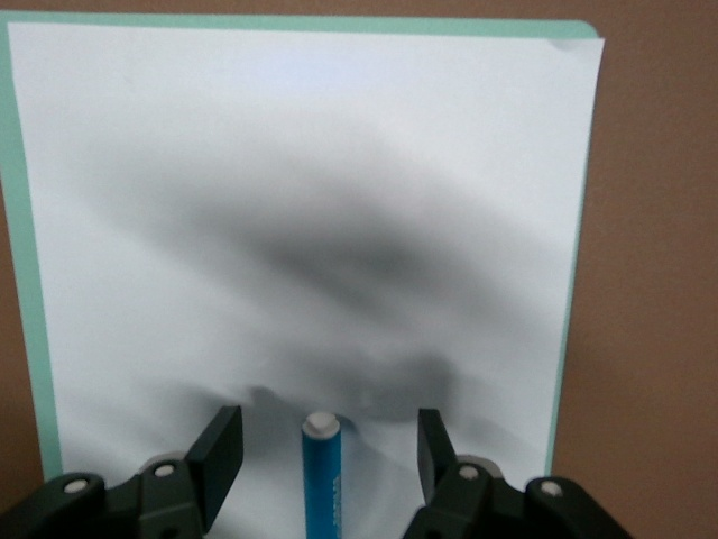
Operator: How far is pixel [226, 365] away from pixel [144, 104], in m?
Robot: They're about 0.105 metres apart.
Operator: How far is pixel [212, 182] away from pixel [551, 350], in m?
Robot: They're about 0.150 metres apart.
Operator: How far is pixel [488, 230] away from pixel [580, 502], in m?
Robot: They're about 0.096 metres apart.
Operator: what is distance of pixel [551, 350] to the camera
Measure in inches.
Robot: I'd estimate 6.9 inches.
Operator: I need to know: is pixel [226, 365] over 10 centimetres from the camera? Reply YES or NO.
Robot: YES
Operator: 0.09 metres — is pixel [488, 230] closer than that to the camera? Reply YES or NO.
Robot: NO
